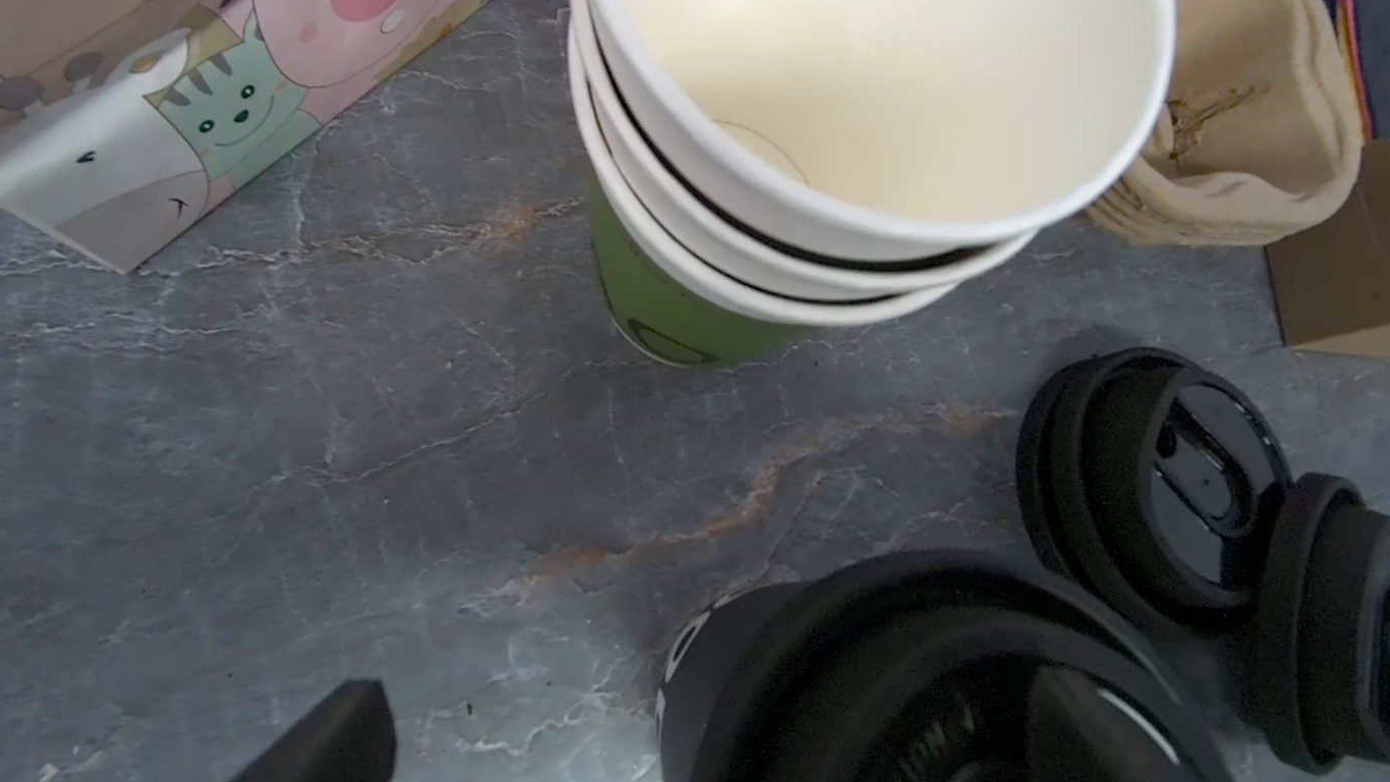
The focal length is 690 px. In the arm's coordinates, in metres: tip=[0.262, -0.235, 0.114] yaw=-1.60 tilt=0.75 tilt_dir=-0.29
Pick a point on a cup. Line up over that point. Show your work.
Cup: pixel (920, 746)
Where the gripper would land: (601, 613)
Offset right in the picture ≈ 0.027 m
Offset up in the picture ≈ -0.001 m
Picture right, in the arm's axes = (cos(yaw), sin(yaw)) = (cos(-1.60), sin(-1.60)) = (-0.029, -1.000)
Picture up, in the arm's axes = (-sin(yaw), cos(yaw)) = (1.000, -0.029)
Move = offset right · picture right + offset up · picture up = 0.027 · (-0.029, -1.000) + (-0.001) · (1.000, -0.029) = (-0.002, -0.027) m
New position = tip + move = (0.262, -0.235) + (-0.002, -0.027) = (0.260, -0.262) m
Length of the move = √((-0.002)² + (-0.027)²) = 0.027 m
Already lined up (within 0.02 m)? 0.027 ≥ 0.02, so no
